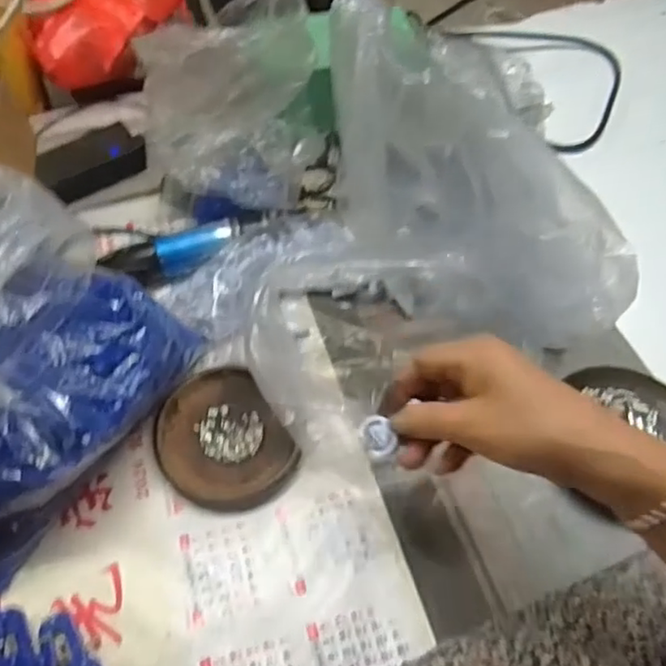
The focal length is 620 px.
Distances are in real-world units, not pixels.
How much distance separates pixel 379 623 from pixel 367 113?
0.33 m

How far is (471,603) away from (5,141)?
487 millimetres

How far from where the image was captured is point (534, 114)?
1.764 ft

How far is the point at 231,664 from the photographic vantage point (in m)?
0.40

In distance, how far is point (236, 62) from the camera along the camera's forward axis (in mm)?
465

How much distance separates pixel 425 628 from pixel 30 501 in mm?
280

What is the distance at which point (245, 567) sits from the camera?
439 mm

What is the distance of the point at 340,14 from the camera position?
0.38 m

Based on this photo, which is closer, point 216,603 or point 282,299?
point 216,603

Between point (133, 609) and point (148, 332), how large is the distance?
0.19 meters

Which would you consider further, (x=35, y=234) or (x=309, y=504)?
(x=309, y=504)

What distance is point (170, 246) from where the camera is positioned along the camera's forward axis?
0.57 metres

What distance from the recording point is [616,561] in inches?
17.04

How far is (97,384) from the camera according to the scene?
16.64 inches

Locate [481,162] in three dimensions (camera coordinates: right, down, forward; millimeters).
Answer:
(96, -111, 407)

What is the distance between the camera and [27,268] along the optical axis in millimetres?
370

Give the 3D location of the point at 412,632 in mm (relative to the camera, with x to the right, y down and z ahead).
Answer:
(51, 194, 415)

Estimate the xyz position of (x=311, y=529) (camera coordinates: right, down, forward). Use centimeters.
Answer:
(-1.6, 14.2, 45.5)

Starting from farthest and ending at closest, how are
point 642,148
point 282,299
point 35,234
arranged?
point 642,148, point 282,299, point 35,234

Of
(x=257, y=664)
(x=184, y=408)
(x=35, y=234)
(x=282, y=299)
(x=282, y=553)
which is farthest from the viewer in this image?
(x=282, y=299)

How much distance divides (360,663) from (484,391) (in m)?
0.20

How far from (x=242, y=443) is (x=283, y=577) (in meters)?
0.10

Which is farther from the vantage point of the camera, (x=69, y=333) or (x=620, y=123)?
(x=620, y=123)
